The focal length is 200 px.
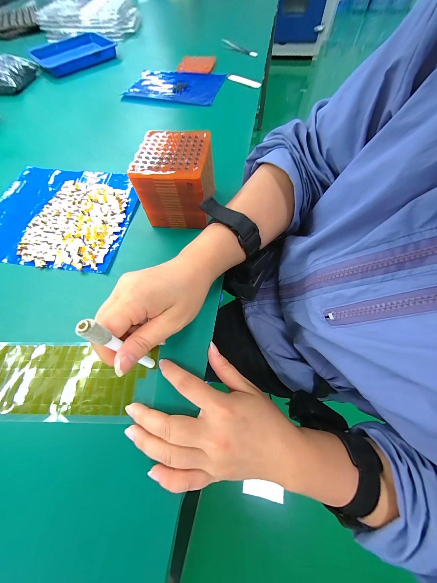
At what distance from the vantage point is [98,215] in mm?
302

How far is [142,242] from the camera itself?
281 millimetres

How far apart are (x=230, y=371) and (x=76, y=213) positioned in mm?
318

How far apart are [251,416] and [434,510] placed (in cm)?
15.8

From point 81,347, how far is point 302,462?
238 millimetres

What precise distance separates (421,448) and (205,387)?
0.191m

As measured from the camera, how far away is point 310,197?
0.779ft

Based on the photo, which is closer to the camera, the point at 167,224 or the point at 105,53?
the point at 167,224

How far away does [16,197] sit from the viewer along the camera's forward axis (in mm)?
326

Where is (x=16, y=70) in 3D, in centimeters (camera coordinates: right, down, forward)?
(-48.5, -53.0, 48.5)

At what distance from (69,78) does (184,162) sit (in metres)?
0.625

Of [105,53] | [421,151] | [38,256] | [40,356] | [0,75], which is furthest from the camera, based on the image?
[105,53]

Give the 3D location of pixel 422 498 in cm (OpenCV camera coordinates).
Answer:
(16.6, 16.9, 16.3)

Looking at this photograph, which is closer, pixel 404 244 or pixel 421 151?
pixel 421 151

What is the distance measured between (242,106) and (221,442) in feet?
2.114

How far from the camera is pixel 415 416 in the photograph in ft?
0.539

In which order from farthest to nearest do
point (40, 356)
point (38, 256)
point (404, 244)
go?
point (38, 256) > point (40, 356) > point (404, 244)

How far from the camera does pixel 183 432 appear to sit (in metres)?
0.161

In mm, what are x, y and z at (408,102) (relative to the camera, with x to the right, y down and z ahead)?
(133, -132, 142)

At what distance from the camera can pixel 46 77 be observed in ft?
1.716

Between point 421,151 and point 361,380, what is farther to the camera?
point 361,380

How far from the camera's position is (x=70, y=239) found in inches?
11.02

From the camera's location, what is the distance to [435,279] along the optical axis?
14.5 centimetres
